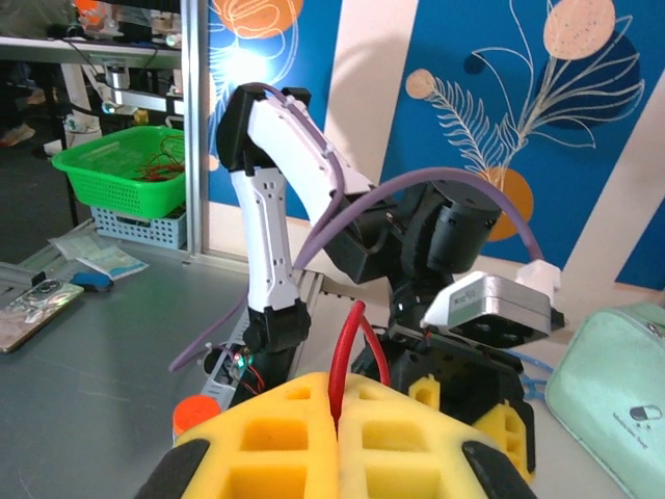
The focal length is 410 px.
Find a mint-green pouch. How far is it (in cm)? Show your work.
Location: (606, 389)
Edge pixels: (605, 309), (605, 468)
Size in the image = 468 - 309 = 159 px
Actual size ≈ 23.4 cm
Depth = focal length × actual size / size in the image = 410 × 23.4 / 159 = 60.3 cm
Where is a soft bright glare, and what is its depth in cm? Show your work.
Location: (245, 67)
Edge pixels: (222, 69), (266, 61)
Size in the image = √((266 - 222)² + (69 - 61)²) = 45 px
Actual size ≈ 8.6 cm
Depth = focal length × actual size / size in the image = 410 × 8.6 / 45 = 78.4 cm
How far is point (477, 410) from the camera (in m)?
0.257
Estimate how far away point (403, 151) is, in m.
0.777
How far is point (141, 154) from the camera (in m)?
1.056
